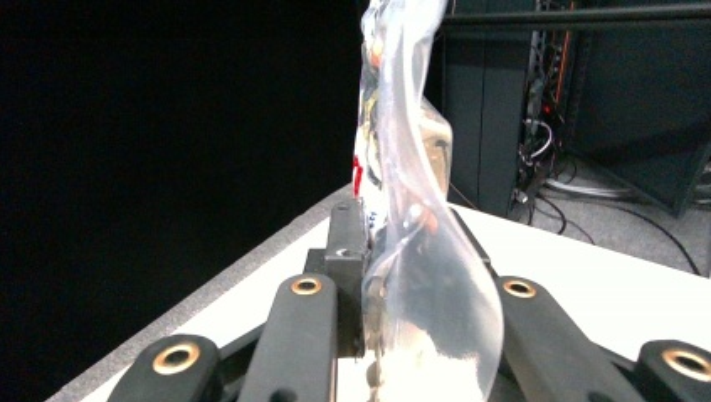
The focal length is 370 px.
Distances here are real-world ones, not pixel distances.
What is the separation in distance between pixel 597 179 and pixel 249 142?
147.2 cm

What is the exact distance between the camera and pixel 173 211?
2.818ft

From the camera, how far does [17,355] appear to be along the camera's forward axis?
681 millimetres

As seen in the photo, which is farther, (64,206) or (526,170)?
(526,170)

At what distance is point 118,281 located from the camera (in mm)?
795

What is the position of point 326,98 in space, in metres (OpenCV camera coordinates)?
(-0.092, -0.333, 1.186)

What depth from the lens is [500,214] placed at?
4.425ft

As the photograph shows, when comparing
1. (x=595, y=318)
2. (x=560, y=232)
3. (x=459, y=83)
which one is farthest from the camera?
(x=560, y=232)

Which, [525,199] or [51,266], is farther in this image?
[525,199]

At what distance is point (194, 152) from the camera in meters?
0.865

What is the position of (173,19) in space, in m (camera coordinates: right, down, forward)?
(-0.382, -0.382, 0.762)

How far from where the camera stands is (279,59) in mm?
1003

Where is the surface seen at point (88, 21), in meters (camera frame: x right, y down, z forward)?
(-0.479, -0.323, 0.649)

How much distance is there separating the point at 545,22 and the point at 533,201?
0.768m

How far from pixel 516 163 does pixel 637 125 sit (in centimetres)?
45.3

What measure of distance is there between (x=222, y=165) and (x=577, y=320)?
2.796ft

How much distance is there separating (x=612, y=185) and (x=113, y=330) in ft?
5.959

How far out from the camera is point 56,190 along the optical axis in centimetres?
66.9

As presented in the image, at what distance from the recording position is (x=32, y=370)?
70.5cm

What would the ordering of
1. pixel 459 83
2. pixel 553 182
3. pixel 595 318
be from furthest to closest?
pixel 553 182, pixel 459 83, pixel 595 318

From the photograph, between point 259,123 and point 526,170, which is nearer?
point 259,123

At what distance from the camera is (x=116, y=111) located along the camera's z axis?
2.351ft

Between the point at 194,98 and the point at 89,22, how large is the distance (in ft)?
0.755
